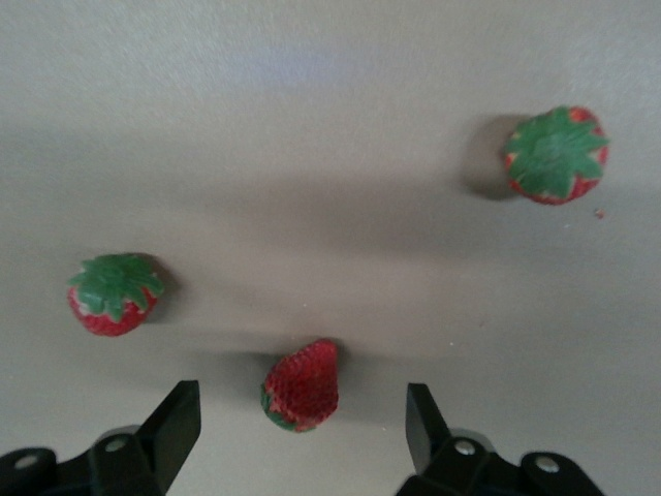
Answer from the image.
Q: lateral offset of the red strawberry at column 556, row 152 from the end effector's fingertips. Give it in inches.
3.2 to the right
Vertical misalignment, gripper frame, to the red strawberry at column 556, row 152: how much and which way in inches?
3.7 up
